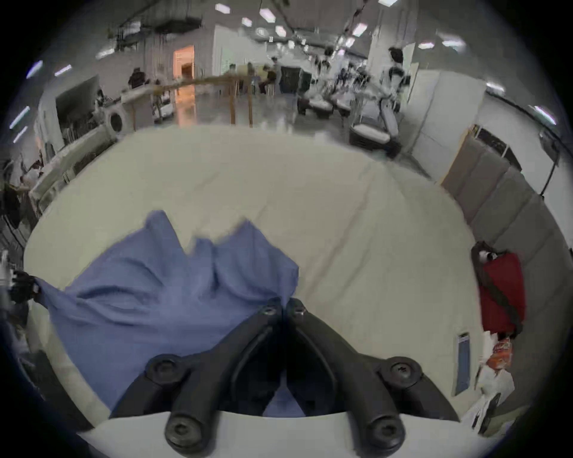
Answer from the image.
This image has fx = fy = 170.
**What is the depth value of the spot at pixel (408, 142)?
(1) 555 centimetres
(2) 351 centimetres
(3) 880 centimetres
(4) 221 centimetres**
4

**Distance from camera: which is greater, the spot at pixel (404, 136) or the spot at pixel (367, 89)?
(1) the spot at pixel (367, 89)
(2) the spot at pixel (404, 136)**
2

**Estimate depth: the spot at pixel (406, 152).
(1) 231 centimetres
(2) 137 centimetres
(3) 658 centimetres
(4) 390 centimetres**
1

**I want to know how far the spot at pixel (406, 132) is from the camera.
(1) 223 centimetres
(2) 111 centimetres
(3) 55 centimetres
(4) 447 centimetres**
1

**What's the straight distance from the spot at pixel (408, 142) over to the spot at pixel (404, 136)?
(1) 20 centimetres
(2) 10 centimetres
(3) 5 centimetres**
1

